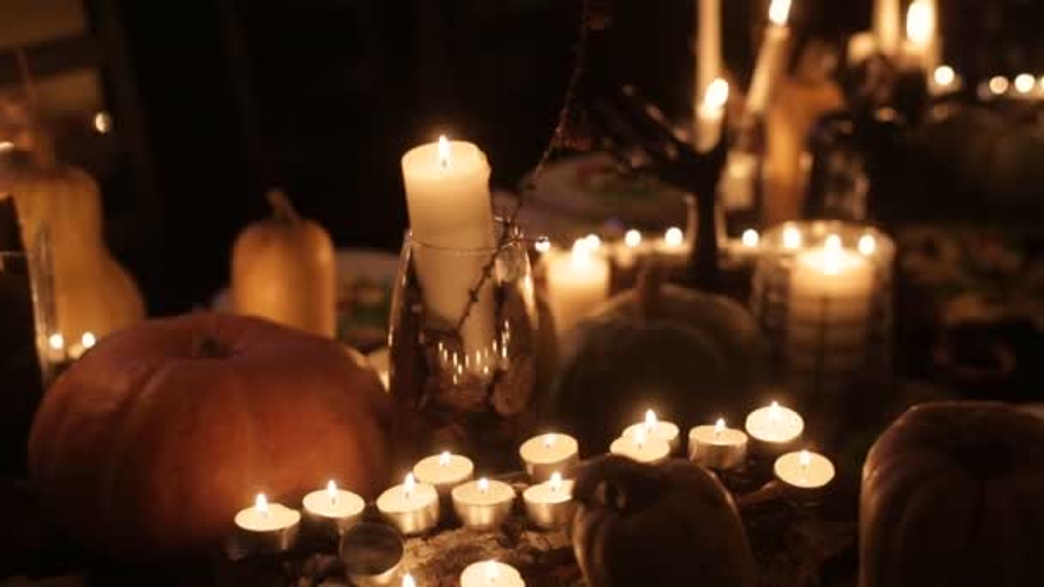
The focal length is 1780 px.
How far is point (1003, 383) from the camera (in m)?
1.370
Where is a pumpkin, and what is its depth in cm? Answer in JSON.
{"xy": [201, 431], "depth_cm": 114.8}
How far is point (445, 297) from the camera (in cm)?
114.6
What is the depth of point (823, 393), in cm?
129.7
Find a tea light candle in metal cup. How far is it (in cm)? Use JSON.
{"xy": [267, 527], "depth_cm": 108.2}
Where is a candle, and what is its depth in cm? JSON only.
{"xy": [452, 232], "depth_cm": 113.2}
